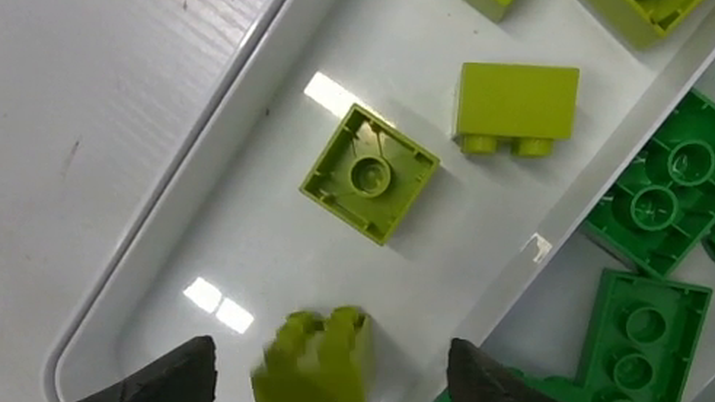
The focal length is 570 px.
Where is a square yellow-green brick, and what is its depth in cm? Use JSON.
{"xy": [520, 105], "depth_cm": 15.9}
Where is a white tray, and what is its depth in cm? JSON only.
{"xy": [255, 254], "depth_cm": 20.7}
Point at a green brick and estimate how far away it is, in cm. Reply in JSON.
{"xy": [702, 156], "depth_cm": 16.7}
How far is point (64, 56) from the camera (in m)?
0.21
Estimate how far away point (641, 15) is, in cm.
15.9
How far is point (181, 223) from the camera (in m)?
0.20
